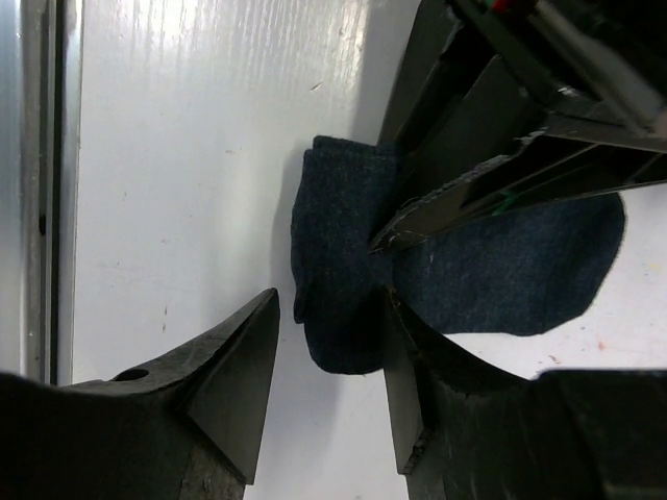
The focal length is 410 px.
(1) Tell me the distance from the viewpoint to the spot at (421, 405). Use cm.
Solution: 6.9 cm.
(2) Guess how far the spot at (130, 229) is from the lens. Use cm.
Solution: 15.2 cm.
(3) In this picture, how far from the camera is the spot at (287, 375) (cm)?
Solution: 18.5 cm.
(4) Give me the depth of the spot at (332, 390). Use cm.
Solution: 19.2 cm.
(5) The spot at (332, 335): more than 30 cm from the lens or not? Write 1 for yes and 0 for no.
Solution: 0
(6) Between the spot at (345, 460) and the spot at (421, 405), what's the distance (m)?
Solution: 0.160 m.
